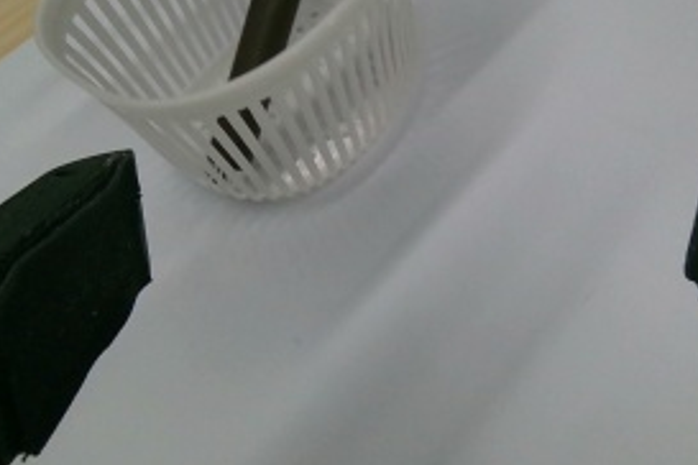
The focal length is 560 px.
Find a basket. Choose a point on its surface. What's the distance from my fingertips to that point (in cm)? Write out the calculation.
Where the fingertips would meet: pixel (428, 178), depth: about 11.2 cm
Basket: pixel (136, 62), depth: about 22.6 cm
Ahead = object depth - fingertip depth = 22.6 - 11.2 = 11.4 cm
Right of the fingertips: about -10.9 cm
Down from the fingertips: about -4.6 cm
Distance = sqrt(ahead^2 + right^2 + down^2) = sqrt(11.4^2 + (-10.9)^2 + (-4.6)^2) = 16.4 cm
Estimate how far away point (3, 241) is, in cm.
6.5
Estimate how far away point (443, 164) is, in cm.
23.8
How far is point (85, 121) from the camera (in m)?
0.273
